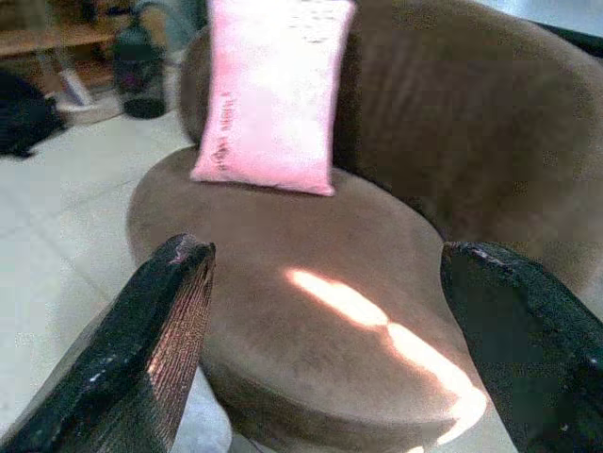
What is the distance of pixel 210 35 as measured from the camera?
71.1cm

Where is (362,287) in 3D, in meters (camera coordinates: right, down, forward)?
(0.091, 0.099, 0.584)

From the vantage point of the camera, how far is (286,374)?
0.497 meters

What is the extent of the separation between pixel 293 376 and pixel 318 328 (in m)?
0.070

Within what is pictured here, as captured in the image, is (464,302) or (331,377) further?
(331,377)

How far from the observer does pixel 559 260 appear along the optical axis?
0.453 metres

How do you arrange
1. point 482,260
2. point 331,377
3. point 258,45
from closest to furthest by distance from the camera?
point 482,260, point 331,377, point 258,45

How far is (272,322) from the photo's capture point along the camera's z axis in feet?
1.732

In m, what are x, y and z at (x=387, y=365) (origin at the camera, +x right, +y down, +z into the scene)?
(0.114, 0.192, 0.510)

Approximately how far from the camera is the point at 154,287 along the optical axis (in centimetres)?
7.0

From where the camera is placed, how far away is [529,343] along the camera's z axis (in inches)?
2.70

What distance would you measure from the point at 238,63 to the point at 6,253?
0.875 meters

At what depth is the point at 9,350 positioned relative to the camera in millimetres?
837

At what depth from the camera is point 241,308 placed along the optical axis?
54.0cm

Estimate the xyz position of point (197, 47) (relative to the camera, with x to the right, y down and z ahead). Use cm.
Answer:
(-21.9, -36.2, 78.0)

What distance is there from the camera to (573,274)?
0.447 m

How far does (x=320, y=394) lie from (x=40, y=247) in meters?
0.972

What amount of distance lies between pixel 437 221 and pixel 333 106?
30.3 cm

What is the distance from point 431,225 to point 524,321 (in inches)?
28.63

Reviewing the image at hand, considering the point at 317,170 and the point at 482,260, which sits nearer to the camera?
the point at 482,260

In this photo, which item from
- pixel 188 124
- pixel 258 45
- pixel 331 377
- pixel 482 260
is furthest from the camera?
pixel 188 124

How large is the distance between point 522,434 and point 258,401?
0.502 meters

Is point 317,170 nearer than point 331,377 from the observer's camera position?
No
